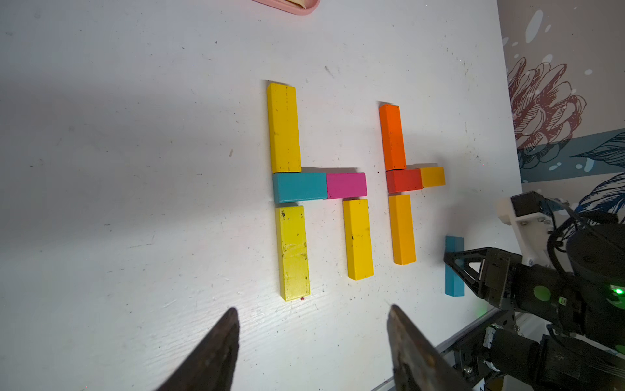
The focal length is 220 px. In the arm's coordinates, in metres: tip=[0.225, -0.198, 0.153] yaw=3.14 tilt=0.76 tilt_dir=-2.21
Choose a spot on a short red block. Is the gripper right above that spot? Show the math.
Short red block: pixel (404, 181)
Where the gripper would land: (242, 263)
Offset right in the image ≈ 0.220 m
Offset up in the image ≈ 0.089 m
Image right, in the arm's axes = (cos(yaw), sin(yaw)) = (cos(3.14), sin(3.14)) = (-1.000, 0.002)
Image up, in the arm's axes = (-sin(yaw), cos(yaw)) = (-0.002, -1.000)
Move = offset right · image right + offset up · image up = 0.220 · (-1.000, 0.002) + 0.089 · (-0.002, -1.000) = (-0.220, -0.089) m
Goal = tip + move = (0.225, -0.198) + (-0.220, -0.089) = (0.005, -0.287) m
Length of the move = √((-0.220)² + (-0.089)²) = 0.237 m
Lined up (within 0.02 m)? 0.237 ≥ 0.02, so no
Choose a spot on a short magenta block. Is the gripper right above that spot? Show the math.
Short magenta block: pixel (346, 184)
Where the gripper would land: (242, 263)
Offset right in the image ≈ 0.117 m
Offset up in the image ≈ 0.079 m
Image right, in the arm's axes = (cos(yaw), sin(yaw)) = (cos(3.14), sin(3.14)) = (-1.000, 0.002)
Image up, in the arm's axes = (-sin(yaw), cos(yaw)) = (-0.002, -1.000)
Move = offset right · image right + offset up · image up = 0.117 · (-1.000, 0.002) + 0.079 · (-0.002, -1.000) = (-0.117, -0.079) m
Goal = tip + move = (0.225, -0.198) + (-0.117, -0.079) = (0.108, -0.277) m
Length of the move = √((-0.117)² + (-0.079)²) = 0.141 m
Lined up (within 0.02 m)? 0.141 ≥ 0.02, so no
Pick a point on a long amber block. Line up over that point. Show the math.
Long amber block: pixel (401, 228)
Where the gripper would land: (242, 263)
Offset right in the image ≈ 0.213 m
Offset up in the image ≈ 0.027 m
Image right, in the arm's axes = (cos(yaw), sin(yaw)) = (cos(3.14), sin(3.14)) = (-1.000, 0.002)
Image up, in the arm's axes = (-sin(yaw), cos(yaw)) = (-0.002, -1.000)
Move = offset right · image right + offset up · image up = 0.213 · (-1.000, 0.002) + 0.027 · (-0.002, -1.000) = (-0.213, -0.027) m
Goal = tip + move = (0.225, -0.198) + (-0.213, -0.027) = (0.012, -0.225) m
Length of the move = √((-0.213)² + (-0.027)²) = 0.215 m
Lined up already (within 0.02 m)? 0.215 ≥ 0.02, so no
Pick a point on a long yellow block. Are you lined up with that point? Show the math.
Long yellow block: pixel (284, 128)
Where the gripper would land: (242, 263)
Offset right in the image ≈ 0.036 m
Offset up in the image ≈ 0.130 m
Image right, in the arm's axes = (cos(yaw), sin(yaw)) = (cos(3.14), sin(3.14)) = (-1.000, 0.002)
Image up, in the arm's axes = (-sin(yaw), cos(yaw)) = (-0.002, -1.000)
Move = offset right · image right + offset up · image up = 0.036 · (-1.000, 0.002) + 0.130 · (-0.002, -1.000) = (-0.036, -0.130) m
Goal = tip + move = (0.225, -0.198) + (-0.036, -0.130) = (0.189, -0.328) m
Length of the move = √((-0.036)² + (-0.130)²) = 0.135 m
Lined up (within 0.02 m)? 0.135 ≥ 0.02, so no
